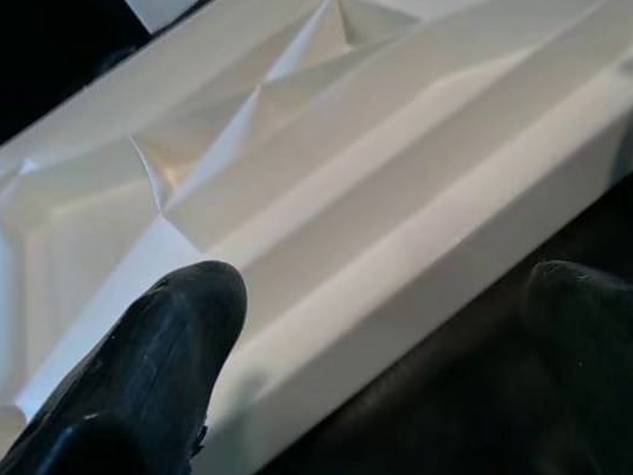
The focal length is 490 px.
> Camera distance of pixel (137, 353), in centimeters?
6.7 centimeters
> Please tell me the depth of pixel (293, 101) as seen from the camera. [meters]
0.201 meters
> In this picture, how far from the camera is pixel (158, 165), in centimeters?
23.8 centimeters
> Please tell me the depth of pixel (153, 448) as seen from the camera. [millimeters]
65 millimeters
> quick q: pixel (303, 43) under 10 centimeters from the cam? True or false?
false
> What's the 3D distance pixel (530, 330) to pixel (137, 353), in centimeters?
7.8 centimeters
